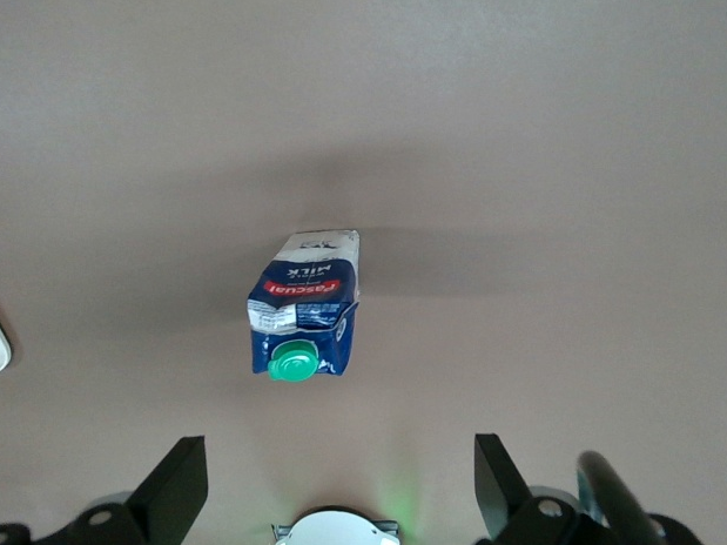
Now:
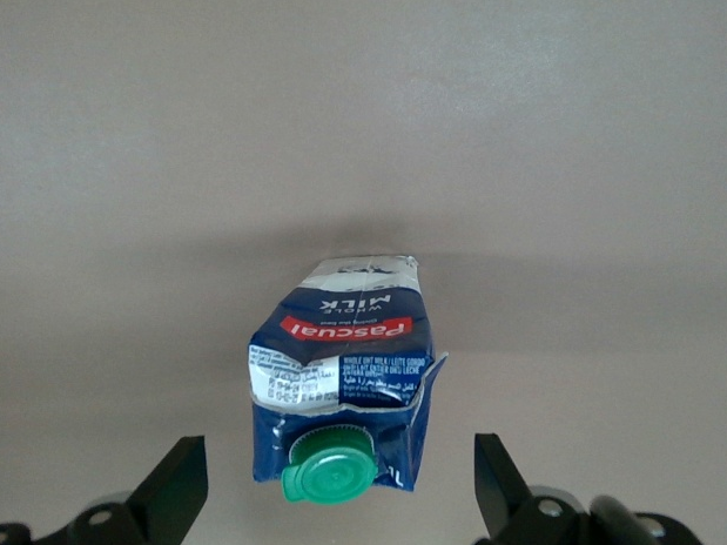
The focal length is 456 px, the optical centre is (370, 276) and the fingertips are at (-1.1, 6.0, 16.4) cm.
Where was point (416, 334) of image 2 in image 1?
[338, 290]
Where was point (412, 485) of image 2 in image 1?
[342, 372]
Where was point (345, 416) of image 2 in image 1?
[300, 334]
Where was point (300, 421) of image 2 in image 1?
[277, 338]
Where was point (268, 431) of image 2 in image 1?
[259, 344]
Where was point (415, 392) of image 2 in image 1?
[336, 321]
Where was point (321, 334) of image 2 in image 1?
[287, 291]
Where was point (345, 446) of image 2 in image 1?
[301, 351]
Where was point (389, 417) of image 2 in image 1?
[323, 334]
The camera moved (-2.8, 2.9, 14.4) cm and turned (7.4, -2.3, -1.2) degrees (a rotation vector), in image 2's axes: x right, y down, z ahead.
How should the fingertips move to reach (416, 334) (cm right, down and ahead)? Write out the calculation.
In image 1: (338, 290)
Lens distortion: small
With the camera's turn undone = (338, 290) rotated by (-7.4, 2.3, 1.2) degrees = (355, 349)
Parallax in x = 355 - 416 = -61 px
Pixels from centre = 355 - 370 = -15 px
Depth = (focal length · move right - pixels from centre · move ahead) / parallax = (456 · (-2.8) - (-15) · 14.4) / (-61) = (-1276.8 - (-216)) / (-61) = -1060.8 / (-61) = 17.4 cm
Right of the camera = (x - centre x) · depth / focal length = (416 - 370) · 17.4 / 456 = 1.8 cm
Down from the camera = (y - centre y) · depth / focal length = (334 - 276) · 17.4 / 456 = 2.2 cm
From the fingertips = (right, down, depth) - fingertips = (1.8, 2.2, 17.4) - (-1.1, 6.0, 16.4) = (2.9, -3.8, 1.0) cm
Between the fingers? no
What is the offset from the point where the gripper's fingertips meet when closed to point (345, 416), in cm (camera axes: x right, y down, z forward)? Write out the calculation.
In image 1: (300, 334)
Lens distortion: small
With the camera's turn undone = (300, 334) rotated by (-7.4, 2.3, 1.2) degrees = (315, 393)
Parallax in x = 315 - 345 = -30 px
Pixels from centre = 315 - 370 = -55 px
Depth = (focal length · move right - pixels from centre · move ahead) / parallax = (456 · (-2.8) - (-55) · 14.4) / (-30) = (-1276.8 - (-792)) / (-30) = -484.8 / (-30) = 16.2 cm
Right of the camera = (x - centre x) · depth / focal length = (345 - 370) · 16.2 / 456 = -0.9 cm
Down from the camera = (y - centre y) · depth / focal length = (416 - 276) · 16.2 / 456 = 5.0 cm
From the fingertips = (right, down, depth) - fingertips = (-0.9, 5.0, 16.2) - (-1.1, 6.0, 16.4) = (0.2, -1.0, -0.2) cm
Between the fingers? yes
